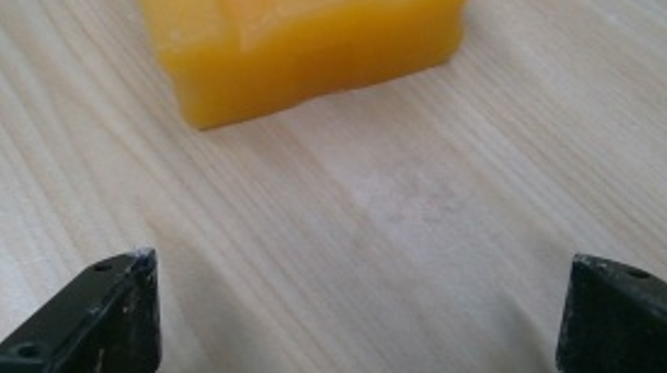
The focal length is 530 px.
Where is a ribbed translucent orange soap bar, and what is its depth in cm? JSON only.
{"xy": [284, 25], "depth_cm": 10.6}
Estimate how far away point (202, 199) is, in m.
0.124
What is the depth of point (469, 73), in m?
0.132
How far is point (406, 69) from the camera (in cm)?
13.1
